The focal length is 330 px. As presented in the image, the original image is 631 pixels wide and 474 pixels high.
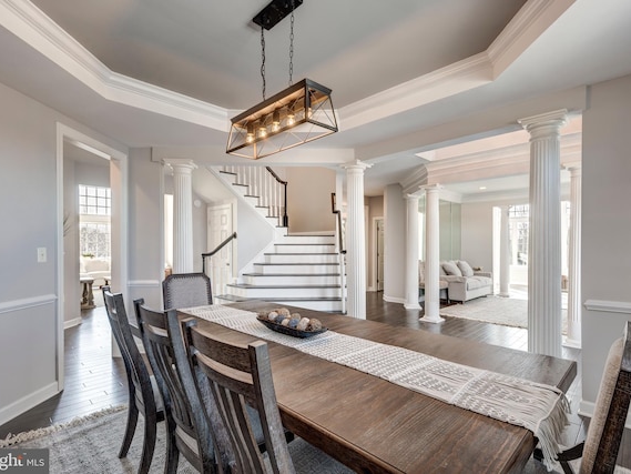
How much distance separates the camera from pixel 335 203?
22.2ft

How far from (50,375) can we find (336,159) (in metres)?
3.59

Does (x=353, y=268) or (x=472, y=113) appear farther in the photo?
(x=353, y=268)

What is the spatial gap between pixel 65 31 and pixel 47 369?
2658 millimetres

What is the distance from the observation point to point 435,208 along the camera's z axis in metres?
5.80

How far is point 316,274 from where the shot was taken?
546 cm

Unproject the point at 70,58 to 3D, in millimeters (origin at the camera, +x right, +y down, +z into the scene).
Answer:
(-1691, -1234, 2356)

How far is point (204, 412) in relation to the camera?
3.71 ft

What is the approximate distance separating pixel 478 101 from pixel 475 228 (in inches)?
286

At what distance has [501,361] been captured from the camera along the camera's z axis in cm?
151

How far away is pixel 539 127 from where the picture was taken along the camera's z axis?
2641 mm

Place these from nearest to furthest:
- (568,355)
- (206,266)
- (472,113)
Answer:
(472,113)
(568,355)
(206,266)

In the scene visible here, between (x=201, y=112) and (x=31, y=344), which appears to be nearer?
(x=31, y=344)

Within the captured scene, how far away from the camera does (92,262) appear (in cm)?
828

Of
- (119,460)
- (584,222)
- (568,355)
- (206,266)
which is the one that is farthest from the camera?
(206,266)

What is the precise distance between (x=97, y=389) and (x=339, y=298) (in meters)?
3.05

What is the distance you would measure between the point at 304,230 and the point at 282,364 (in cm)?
688

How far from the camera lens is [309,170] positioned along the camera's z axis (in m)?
8.12

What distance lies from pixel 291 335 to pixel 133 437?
4.46 ft

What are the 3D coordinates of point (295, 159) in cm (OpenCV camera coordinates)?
(-24, -98, 419)

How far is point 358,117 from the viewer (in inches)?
132

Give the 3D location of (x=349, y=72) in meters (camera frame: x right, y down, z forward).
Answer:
(0.29, -1.35, 2.72)

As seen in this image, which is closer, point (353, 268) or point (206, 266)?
point (353, 268)
